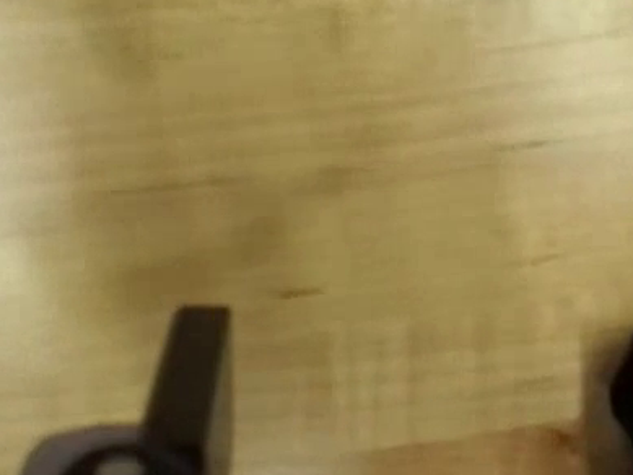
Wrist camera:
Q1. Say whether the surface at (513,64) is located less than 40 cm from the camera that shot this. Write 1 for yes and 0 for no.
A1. 1

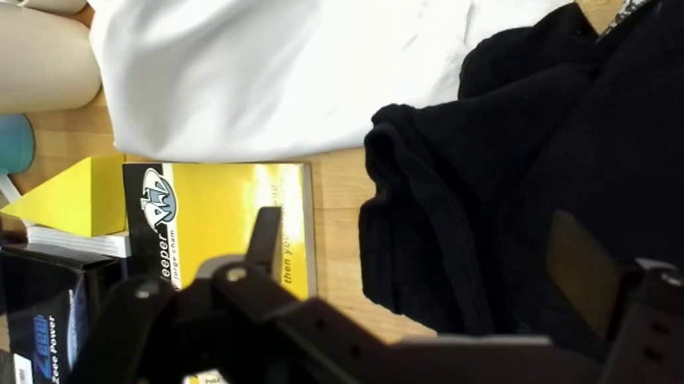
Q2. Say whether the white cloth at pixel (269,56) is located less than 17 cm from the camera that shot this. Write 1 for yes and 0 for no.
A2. 0

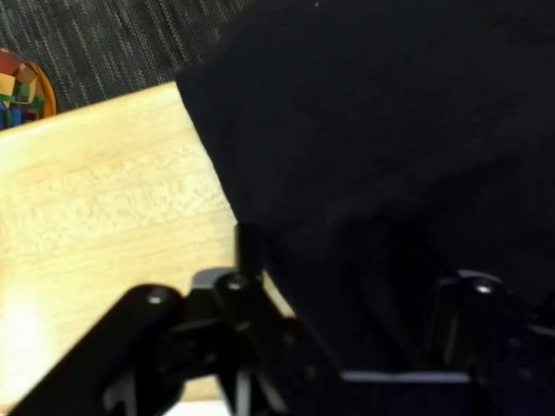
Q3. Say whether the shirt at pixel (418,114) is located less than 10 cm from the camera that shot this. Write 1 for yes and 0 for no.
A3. 0

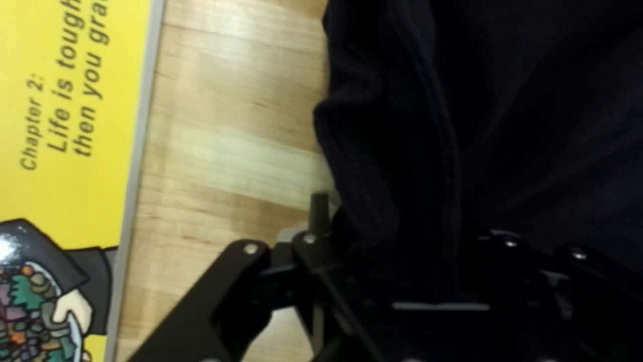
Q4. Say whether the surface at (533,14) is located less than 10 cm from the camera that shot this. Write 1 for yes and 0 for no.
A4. 0

